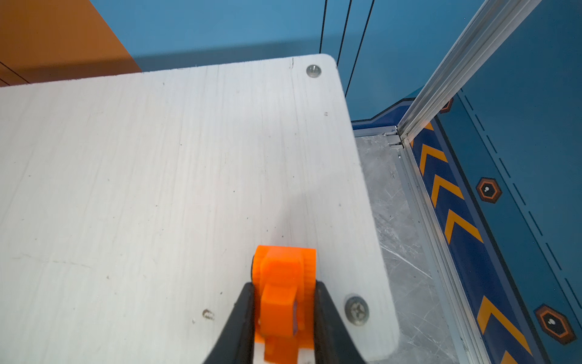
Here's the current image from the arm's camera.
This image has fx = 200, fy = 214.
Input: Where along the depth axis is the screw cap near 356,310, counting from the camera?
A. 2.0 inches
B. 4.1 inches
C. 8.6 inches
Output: B
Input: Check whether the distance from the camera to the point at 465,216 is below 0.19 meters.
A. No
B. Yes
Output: A
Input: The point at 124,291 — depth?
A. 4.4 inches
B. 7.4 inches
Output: A
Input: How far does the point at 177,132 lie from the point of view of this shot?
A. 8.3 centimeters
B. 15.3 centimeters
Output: B
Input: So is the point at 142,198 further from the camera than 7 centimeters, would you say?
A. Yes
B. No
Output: A
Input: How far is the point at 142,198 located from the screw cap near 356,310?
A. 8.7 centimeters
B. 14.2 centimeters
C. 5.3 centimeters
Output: B
